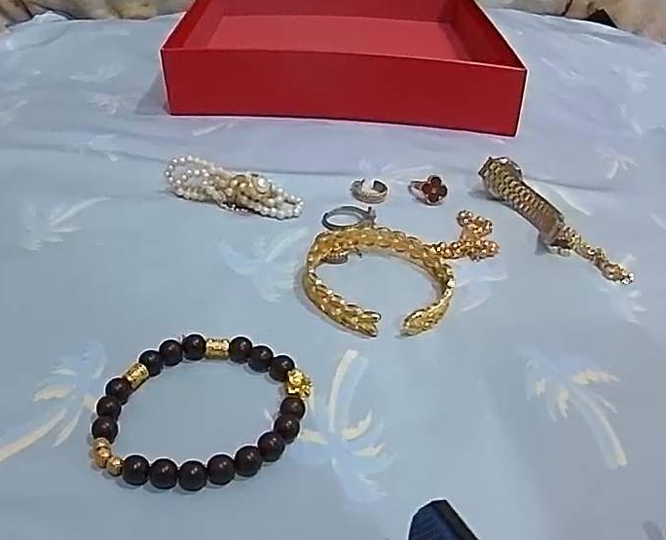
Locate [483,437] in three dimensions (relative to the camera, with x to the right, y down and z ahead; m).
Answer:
(0.049, 0.050, 0.180)

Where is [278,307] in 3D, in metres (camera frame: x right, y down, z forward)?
(-0.020, 0.014, 0.223)

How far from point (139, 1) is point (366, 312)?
23.30 inches

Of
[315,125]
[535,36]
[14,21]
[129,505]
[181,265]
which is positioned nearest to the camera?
[129,505]

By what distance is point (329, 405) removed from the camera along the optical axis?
18.6 cm

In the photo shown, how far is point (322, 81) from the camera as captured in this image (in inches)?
14.86

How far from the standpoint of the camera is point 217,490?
0.155 meters

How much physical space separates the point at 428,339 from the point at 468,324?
1.9 centimetres

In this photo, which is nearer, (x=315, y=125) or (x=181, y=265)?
(x=181, y=265)

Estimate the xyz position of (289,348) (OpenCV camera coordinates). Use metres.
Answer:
(-0.015, 0.027, 0.205)

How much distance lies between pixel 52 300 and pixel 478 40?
41.1 cm

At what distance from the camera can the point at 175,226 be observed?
0.877ft

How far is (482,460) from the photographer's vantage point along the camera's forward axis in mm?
172

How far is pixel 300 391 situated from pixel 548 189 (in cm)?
21.8

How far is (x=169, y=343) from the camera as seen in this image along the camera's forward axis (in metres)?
0.192

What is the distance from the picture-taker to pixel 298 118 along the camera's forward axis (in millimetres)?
391

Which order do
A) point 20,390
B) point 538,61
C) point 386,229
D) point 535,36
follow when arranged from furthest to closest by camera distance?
point 535,36, point 538,61, point 386,229, point 20,390

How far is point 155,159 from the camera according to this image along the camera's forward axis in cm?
32.8

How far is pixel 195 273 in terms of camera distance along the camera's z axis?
0.238 m

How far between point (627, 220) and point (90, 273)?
285 mm

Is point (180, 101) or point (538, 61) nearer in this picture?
point (180, 101)

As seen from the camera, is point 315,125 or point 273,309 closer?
point 273,309

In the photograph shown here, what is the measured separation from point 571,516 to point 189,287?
0.528 feet
